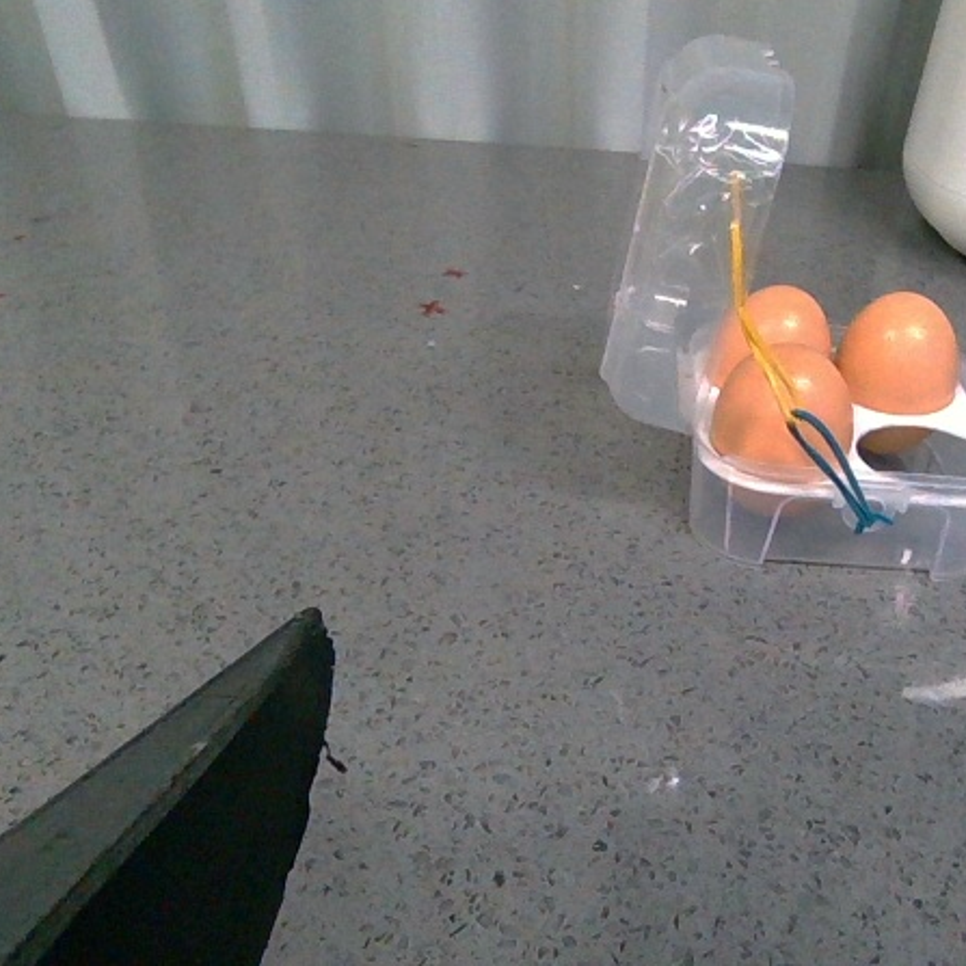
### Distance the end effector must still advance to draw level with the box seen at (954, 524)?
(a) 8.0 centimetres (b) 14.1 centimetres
b

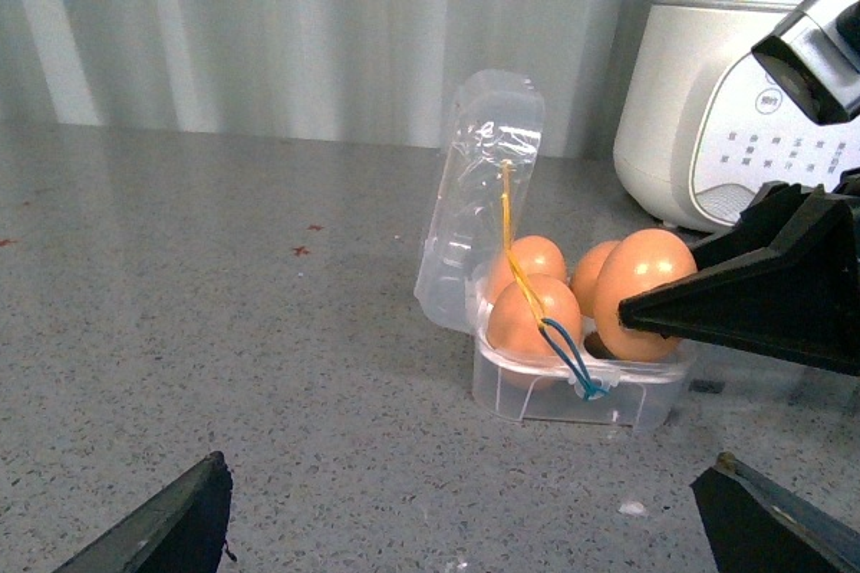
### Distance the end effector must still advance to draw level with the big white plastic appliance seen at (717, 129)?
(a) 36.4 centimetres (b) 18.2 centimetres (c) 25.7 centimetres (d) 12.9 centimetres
a

